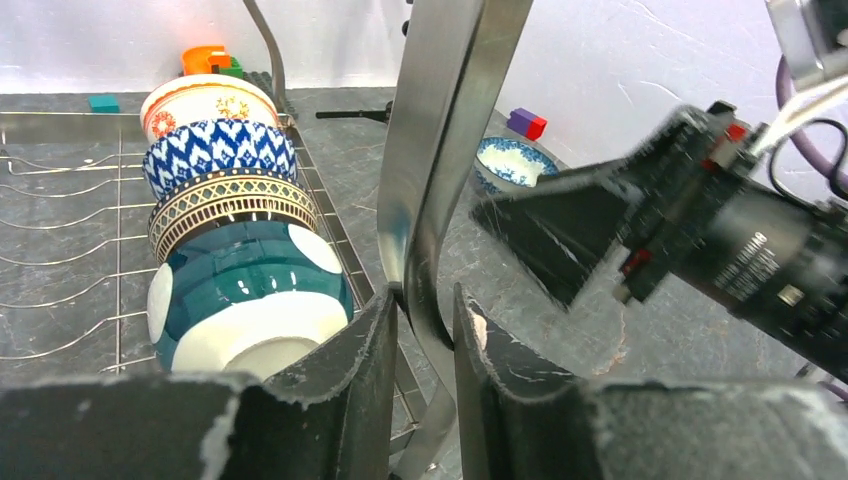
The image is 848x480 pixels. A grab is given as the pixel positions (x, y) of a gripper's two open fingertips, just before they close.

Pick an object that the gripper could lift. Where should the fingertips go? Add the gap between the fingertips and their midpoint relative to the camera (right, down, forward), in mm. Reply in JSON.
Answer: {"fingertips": [[84, 104], [118, 133]], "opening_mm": 72, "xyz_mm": [-378, -141, 492]}

